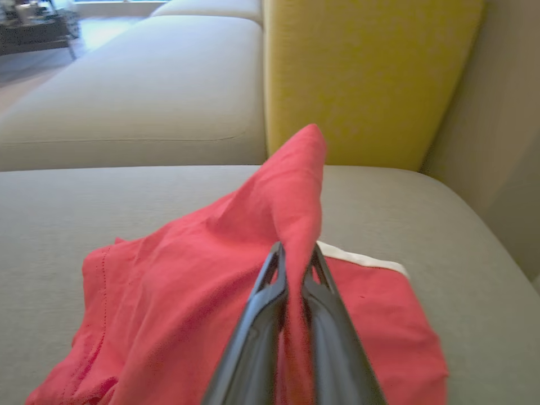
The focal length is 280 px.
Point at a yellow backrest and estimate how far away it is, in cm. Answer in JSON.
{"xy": [366, 57], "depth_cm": 35.0}
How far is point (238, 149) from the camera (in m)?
0.531
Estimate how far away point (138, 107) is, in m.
0.549
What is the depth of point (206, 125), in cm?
53.5
